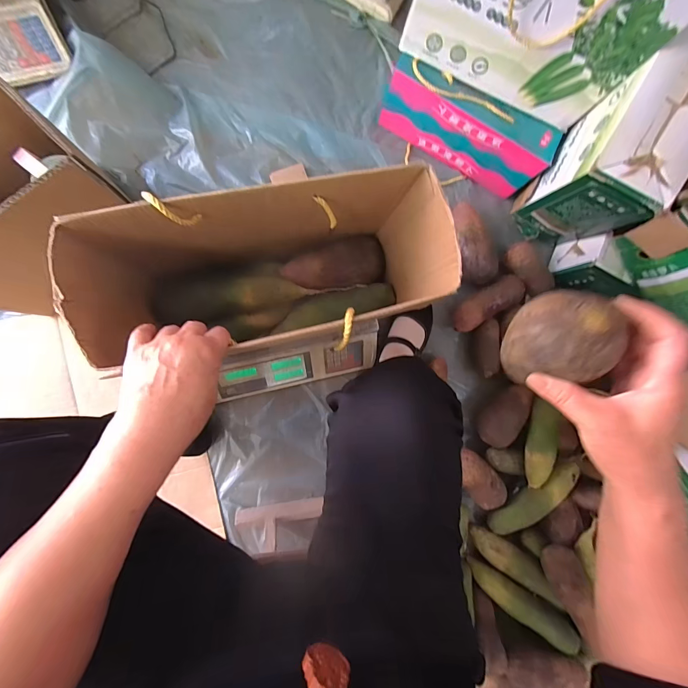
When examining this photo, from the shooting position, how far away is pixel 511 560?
0.674 metres

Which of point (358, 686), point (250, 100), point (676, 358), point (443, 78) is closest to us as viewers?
point (676, 358)

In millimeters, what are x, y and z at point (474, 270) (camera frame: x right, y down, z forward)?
(268, -151, 687)

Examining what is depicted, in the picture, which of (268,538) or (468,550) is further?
(468,550)

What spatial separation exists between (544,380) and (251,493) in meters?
0.591

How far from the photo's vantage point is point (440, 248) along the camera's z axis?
373mm

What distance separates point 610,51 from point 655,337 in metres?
0.529

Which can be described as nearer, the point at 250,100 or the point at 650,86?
the point at 650,86

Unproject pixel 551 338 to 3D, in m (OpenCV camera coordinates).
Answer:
(0.153, -0.004, 0.248)

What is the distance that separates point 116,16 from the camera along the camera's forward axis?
0.653m

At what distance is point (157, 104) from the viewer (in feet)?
2.143

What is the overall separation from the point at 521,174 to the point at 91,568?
0.852 meters

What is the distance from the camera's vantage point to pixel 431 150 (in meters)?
0.729

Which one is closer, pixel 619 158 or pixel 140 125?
pixel 619 158

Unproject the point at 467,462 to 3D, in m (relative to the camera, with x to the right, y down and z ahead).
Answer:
(0.248, 0.238, 0.674)

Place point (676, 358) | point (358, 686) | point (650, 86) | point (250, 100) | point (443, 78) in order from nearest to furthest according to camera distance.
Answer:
point (676, 358)
point (358, 686)
point (650, 86)
point (443, 78)
point (250, 100)

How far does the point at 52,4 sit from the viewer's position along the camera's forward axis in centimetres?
60.3

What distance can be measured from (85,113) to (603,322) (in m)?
0.861

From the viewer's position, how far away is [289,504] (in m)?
0.651

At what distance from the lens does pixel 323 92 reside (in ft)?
2.362

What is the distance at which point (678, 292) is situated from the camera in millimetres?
582

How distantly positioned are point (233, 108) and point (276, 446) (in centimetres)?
69.3

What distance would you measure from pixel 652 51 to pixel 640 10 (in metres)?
0.066
